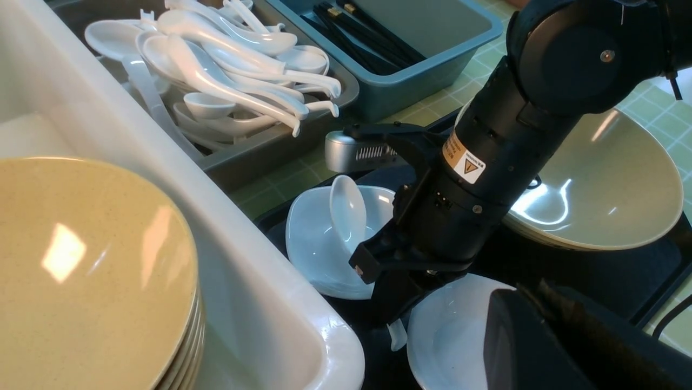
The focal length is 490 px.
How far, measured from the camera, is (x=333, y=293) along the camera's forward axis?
431 millimetres

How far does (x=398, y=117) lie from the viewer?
0.636m

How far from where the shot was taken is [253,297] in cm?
31.8

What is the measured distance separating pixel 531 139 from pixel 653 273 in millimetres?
332

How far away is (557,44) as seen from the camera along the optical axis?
0.236 meters

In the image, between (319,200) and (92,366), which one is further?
(319,200)

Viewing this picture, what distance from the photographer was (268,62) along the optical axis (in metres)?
0.491

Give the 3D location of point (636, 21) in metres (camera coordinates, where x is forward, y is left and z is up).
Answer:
(0.227, -0.133, 0.083)

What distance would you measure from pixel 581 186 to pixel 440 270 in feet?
0.993

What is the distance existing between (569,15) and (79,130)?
1.405 feet

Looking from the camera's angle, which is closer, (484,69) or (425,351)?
(425,351)

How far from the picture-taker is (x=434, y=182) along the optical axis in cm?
30.6

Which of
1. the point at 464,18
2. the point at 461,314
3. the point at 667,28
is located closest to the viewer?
the point at 667,28

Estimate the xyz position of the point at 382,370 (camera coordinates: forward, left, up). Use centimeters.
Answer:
(41.1, -2.9, -14.2)

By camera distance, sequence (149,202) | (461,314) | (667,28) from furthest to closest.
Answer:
(461,314) > (149,202) > (667,28)

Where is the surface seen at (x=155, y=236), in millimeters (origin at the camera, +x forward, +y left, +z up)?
(314, 123, -23)

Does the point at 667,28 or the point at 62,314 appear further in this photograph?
the point at 62,314

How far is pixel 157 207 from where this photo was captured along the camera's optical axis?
0.312 m

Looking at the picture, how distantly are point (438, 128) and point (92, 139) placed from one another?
38.4cm

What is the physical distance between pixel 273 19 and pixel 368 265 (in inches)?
15.87

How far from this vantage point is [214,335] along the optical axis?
417mm

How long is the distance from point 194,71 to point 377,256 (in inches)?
10.80

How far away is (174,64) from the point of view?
471mm
